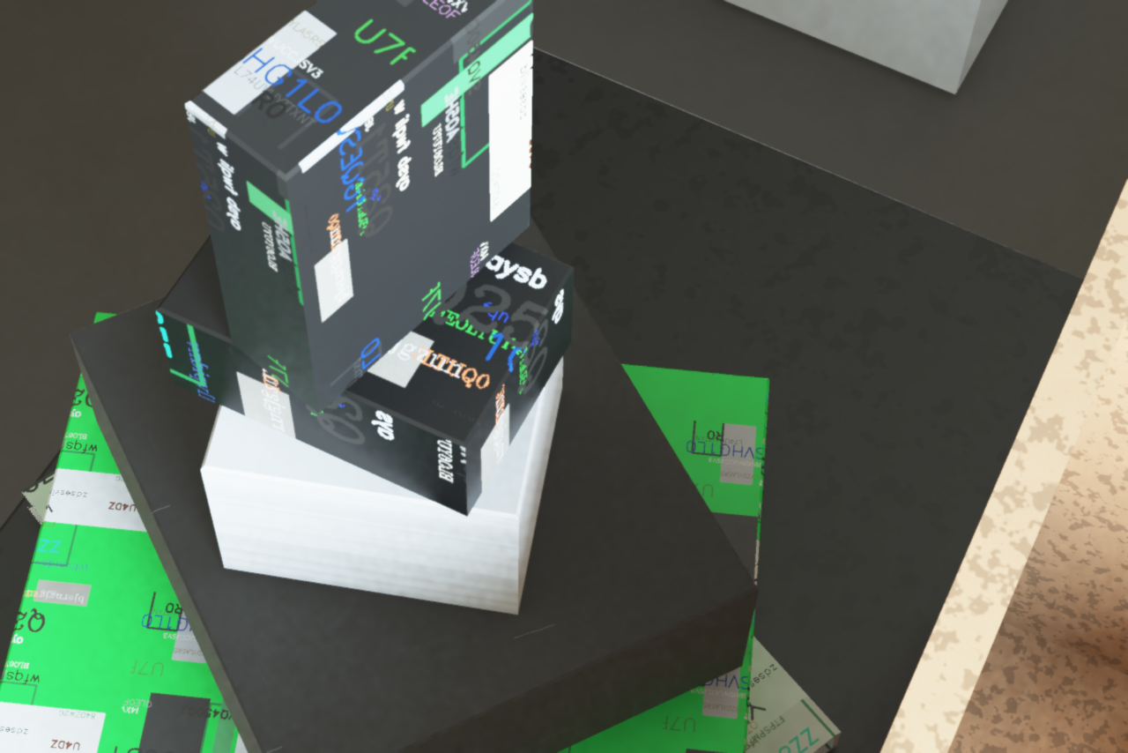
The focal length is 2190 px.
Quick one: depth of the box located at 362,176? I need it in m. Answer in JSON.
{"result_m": 0.442}
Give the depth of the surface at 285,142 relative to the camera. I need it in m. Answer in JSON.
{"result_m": 0.424}
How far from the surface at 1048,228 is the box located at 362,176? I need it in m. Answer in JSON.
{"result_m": 1.506}
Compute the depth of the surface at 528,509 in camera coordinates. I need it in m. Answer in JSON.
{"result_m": 0.545}
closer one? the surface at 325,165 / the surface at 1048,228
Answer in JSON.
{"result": "surface at 325,165"}
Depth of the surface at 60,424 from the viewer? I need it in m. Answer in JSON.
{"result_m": 1.752}
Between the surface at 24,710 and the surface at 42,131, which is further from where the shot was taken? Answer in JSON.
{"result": "surface at 42,131"}
